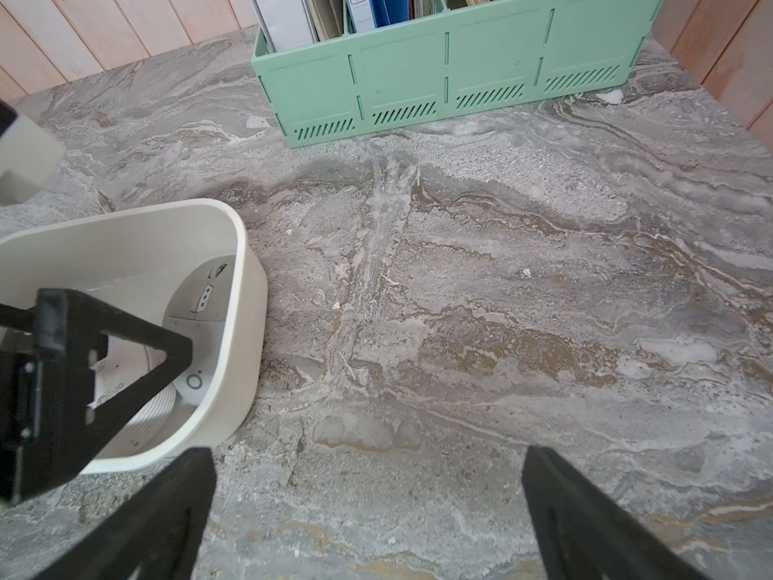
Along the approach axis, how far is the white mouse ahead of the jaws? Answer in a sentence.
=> Depth-wise, along the approach, the white mouse lies in front of the fingers by 136 millimeters.
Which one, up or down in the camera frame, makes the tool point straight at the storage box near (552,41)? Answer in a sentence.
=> To point right at the storage box near (552,41), the image-frame shift for the gripper is up.
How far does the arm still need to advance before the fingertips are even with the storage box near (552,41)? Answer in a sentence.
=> The fingertips would draw level with the storage box near (552,41) after a forward move of 272 millimeters.
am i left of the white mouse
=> Nope
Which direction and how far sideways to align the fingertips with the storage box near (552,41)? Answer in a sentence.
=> The left/right displacement of the storage box near (552,41) relative to the tool tip is 148 millimeters to the right.
